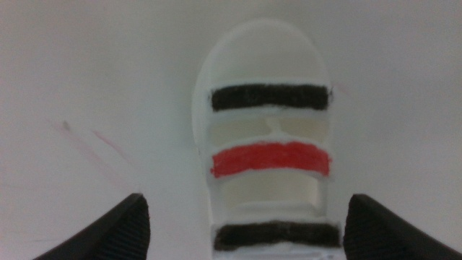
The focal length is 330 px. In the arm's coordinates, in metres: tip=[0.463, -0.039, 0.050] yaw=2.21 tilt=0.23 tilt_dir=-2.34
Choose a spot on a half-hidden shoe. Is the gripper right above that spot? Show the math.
Half-hidden shoe: pixel (263, 137)
Going straight down, the gripper lands at: (249, 210)
Offset right in the image ≈ 0.005 m
Offset up in the image ≈ 0.027 m
Image right, in the arm's axes = (cos(yaw), sin(yaw)) = (cos(2.21), sin(2.21)) = (-0.597, 0.803)
Image up, in the arm's axes = (-sin(yaw), cos(yaw)) = (-0.803, -0.597)
Move = offset right × image right + offset up × image up = 0.005 × (-0.597, 0.803) + 0.027 × (-0.803, -0.597) = (-0.025, -0.012) m
New position = tip + move = (0.463, -0.039) + (-0.025, -0.012) = (0.438, -0.051) m
Length of the move = √((-0.025)² + (-0.012)²) = 0.028 m
Lined up (within 0.02 m)? 0.028 ≥ 0.02, so no
